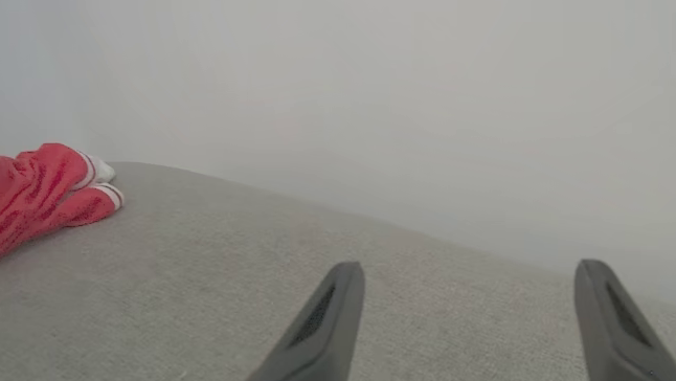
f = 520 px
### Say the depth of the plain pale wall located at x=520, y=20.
It's 40.5 centimeters away.

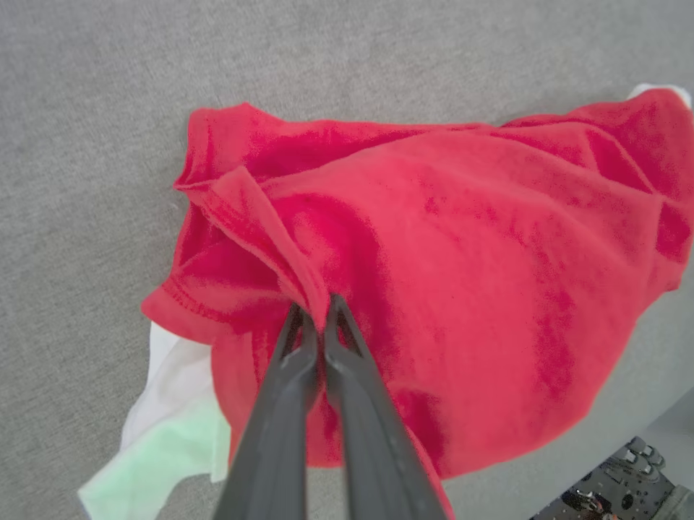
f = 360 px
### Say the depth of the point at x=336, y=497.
It's 20.2 centimeters away.

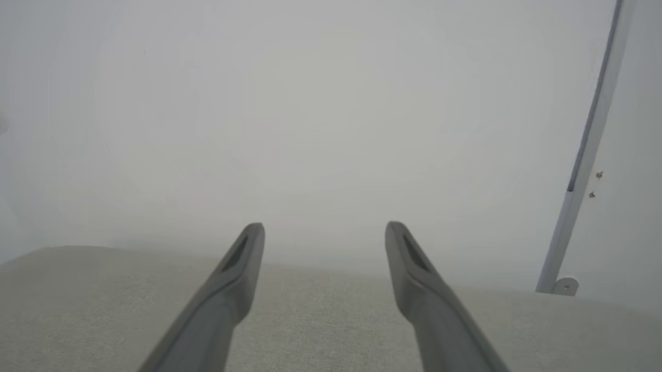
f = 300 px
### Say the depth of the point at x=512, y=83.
It's 46.9 centimeters away.

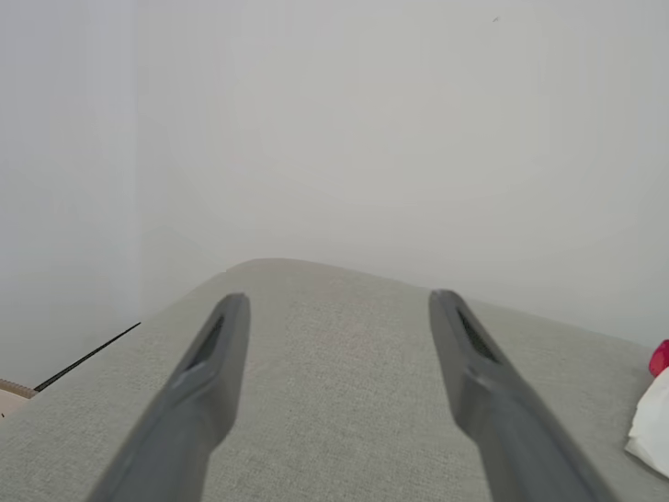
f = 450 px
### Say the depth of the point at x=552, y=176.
It's 62.0 centimeters away.

